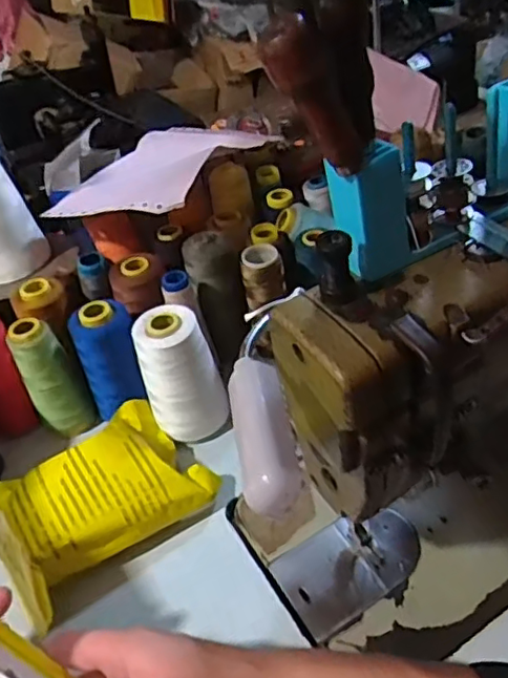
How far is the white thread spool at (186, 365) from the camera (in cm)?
49.9
